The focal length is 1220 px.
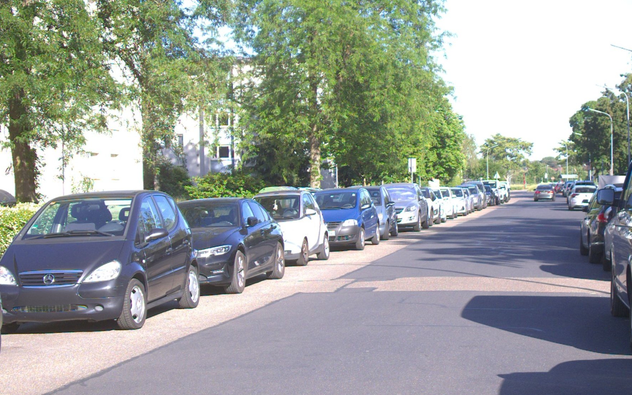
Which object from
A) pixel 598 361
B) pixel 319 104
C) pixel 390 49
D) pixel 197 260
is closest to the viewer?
pixel 598 361

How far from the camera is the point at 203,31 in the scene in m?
34.3

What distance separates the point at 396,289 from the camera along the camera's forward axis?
1782cm

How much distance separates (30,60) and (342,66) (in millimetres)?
40727

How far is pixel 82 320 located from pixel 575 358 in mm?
5475

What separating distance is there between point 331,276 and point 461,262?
3.37 metres

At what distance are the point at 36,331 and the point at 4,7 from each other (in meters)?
13.9

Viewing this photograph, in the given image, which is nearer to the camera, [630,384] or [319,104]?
[630,384]

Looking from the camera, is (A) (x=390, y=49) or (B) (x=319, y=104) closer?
(A) (x=390, y=49)

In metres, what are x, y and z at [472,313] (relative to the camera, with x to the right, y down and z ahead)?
(1.84, 1.36, 14.35)

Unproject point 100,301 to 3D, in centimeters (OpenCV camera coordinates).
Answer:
(-233, 112, 1317)

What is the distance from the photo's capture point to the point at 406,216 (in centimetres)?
3688

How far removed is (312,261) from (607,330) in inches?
487

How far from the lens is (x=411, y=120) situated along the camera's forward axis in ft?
222

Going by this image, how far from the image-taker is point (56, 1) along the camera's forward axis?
27167 mm

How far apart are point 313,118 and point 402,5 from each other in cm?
795

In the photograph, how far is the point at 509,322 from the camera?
13515 millimetres

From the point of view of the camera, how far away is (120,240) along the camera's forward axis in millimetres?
13715

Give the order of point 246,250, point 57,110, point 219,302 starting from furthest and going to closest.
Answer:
point 57,110 → point 246,250 → point 219,302

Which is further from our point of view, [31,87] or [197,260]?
[31,87]

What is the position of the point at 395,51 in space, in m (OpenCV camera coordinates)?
(4.17, -7.61, 63.68)

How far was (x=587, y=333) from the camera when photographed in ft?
41.2

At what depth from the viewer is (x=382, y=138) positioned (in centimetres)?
7231
